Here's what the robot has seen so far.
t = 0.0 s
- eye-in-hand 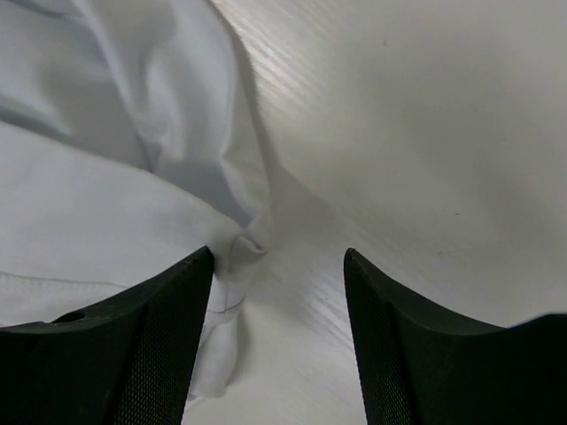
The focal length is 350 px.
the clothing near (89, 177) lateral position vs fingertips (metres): left: 0.085
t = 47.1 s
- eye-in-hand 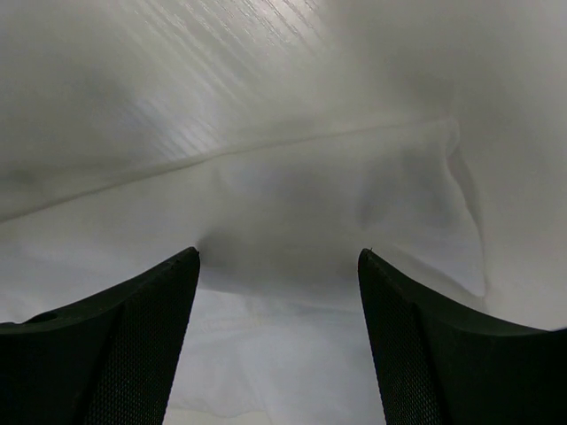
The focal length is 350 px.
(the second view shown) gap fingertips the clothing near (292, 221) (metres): 0.024
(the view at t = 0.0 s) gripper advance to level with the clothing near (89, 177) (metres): 0.029
